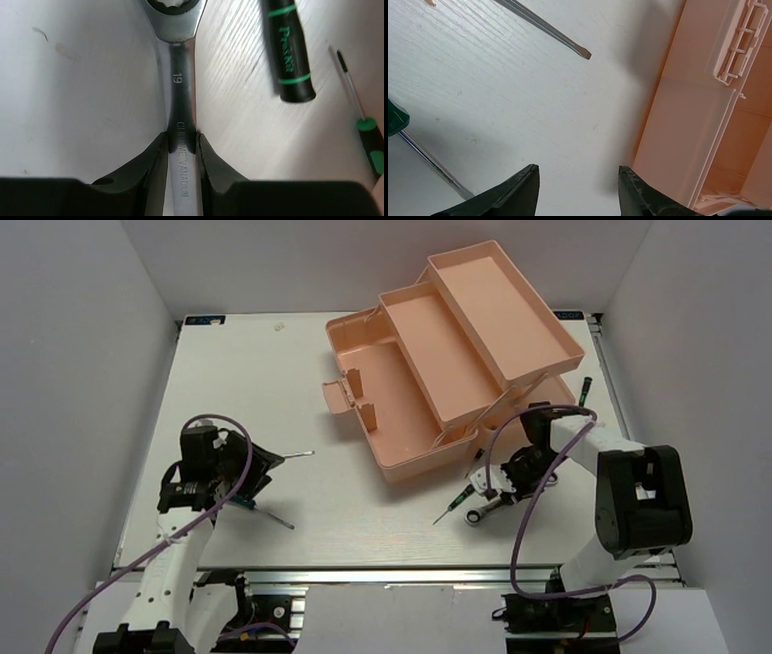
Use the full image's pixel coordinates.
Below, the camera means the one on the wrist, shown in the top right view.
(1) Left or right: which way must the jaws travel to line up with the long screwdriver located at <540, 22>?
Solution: left
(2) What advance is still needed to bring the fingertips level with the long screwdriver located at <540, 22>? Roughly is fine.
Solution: 5in
